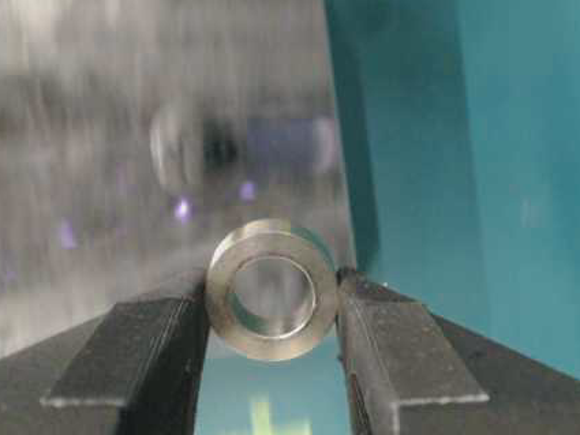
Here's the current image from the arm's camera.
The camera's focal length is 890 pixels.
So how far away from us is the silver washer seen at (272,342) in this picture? Approximately 0.168 metres.
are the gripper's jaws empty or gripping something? gripping something
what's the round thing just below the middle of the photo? it's a shiny metal ring, like a thick washer.
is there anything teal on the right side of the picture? yes, there's a big teal area on the right.
